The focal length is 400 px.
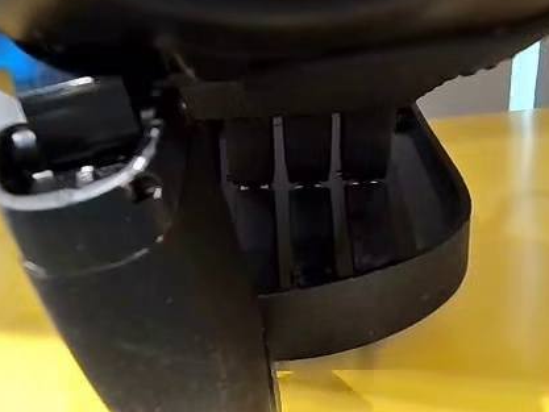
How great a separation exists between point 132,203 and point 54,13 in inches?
1.03

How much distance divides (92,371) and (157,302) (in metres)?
0.020

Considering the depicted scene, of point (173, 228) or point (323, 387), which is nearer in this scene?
point (173, 228)

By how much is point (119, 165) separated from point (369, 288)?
6.7 centimetres

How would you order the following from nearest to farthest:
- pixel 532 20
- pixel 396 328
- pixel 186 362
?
pixel 532 20
pixel 186 362
pixel 396 328

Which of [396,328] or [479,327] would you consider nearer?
[396,328]

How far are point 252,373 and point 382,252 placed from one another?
0.173 feet

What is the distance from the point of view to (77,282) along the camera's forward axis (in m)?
0.062

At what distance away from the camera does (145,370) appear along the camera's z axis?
0.073 meters

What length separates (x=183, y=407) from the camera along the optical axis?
80 millimetres

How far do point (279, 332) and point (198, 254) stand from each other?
0.137ft

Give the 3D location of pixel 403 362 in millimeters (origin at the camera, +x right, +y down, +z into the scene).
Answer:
(47, 57, 144)

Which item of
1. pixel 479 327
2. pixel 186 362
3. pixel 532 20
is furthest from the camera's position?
pixel 479 327

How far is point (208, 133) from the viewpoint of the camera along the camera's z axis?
7.1 cm

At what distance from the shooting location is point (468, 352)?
0.146 metres

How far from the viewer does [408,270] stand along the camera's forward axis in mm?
102

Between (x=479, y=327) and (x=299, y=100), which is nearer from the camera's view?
(x=299, y=100)

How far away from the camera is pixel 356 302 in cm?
10.0

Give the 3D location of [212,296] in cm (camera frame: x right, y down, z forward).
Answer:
(-1.1, 1.7, 7.3)

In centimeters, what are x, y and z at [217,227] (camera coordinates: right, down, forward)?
(-1.0, 0.4, 7.3)

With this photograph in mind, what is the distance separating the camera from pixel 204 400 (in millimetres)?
81

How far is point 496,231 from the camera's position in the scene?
0.686ft

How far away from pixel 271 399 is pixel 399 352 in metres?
0.072
